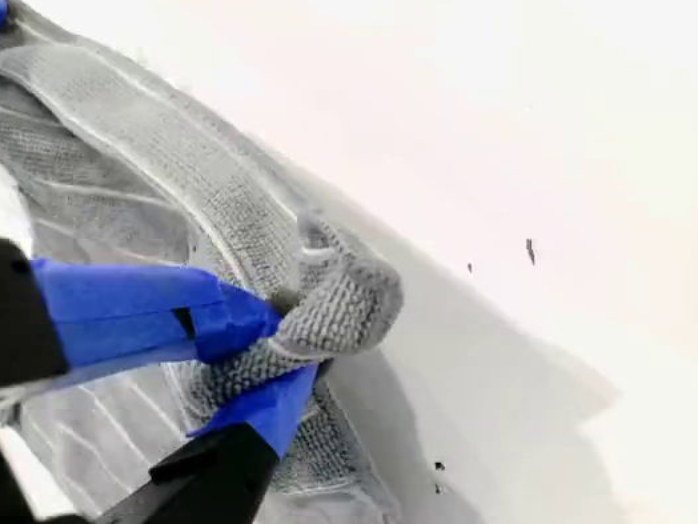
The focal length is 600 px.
the point at (517, 442) depth value:
18.8 cm.
nearer of the point at (648, 212) and the point at (445, 139):
The point at (648, 212).
the point at (545, 51) distance from lens:
16.3 cm.
measured depth of the point at (220, 56):
22.5 cm.
the point at (477, 136) z distance from camera:
17.7 cm.
the point at (648, 212) / the point at (220, 56) distance:
15.6 cm.
